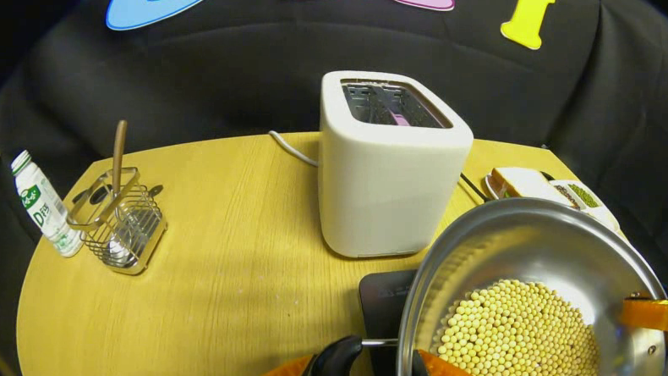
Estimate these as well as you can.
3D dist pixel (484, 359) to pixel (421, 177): 169 mm
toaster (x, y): (390, 165)
